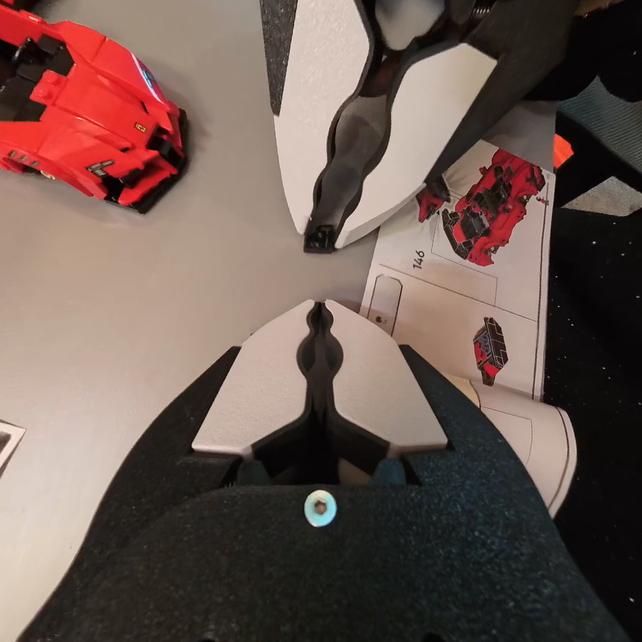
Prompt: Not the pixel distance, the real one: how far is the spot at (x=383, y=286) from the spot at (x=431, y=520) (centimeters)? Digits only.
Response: 12.6

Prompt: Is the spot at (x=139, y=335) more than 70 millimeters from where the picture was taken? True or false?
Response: true

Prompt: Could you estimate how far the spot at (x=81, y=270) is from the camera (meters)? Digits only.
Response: 0.128

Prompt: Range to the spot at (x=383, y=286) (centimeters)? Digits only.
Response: 15.9

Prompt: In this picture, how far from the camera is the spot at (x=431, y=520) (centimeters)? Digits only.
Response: 4.8

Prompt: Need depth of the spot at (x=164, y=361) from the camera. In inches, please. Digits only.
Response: 5.1

